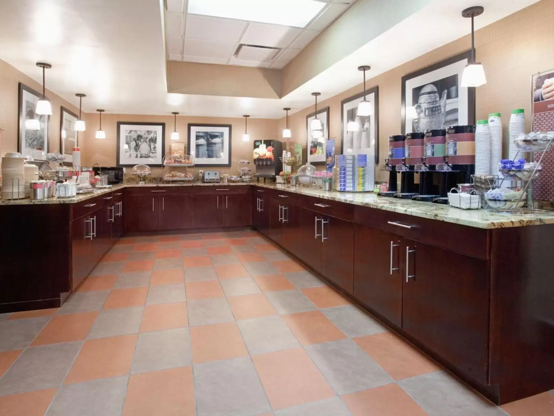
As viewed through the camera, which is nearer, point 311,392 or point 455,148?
point 311,392

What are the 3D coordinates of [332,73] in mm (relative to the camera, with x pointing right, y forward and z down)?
(627, 4054, -1528)

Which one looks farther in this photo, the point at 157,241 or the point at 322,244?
the point at 157,241

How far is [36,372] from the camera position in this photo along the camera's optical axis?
2009 mm

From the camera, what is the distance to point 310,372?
2005mm

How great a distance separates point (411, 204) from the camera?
261 centimetres

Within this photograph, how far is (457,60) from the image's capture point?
291cm

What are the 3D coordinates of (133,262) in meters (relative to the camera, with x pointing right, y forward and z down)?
(-1.83, 4.56, 0.69)

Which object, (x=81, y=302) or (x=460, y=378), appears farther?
(x=81, y=302)

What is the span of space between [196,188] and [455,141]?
5006 millimetres

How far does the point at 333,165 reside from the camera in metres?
4.76

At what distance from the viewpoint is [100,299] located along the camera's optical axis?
3.21 metres

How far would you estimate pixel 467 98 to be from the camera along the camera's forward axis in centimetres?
283

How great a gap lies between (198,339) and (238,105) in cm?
463

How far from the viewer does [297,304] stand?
3.06m

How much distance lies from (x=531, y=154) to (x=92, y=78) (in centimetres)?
468

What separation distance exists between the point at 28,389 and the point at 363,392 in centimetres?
172

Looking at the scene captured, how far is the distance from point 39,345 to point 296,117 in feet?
17.9

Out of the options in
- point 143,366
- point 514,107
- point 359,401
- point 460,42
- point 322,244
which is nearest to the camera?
point 359,401

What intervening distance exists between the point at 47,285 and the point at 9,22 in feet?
6.89

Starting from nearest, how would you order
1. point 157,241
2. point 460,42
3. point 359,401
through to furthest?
point 359,401 → point 460,42 → point 157,241

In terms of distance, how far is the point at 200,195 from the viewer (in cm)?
674

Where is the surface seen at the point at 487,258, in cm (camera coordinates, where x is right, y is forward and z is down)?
(98, 165, 23)
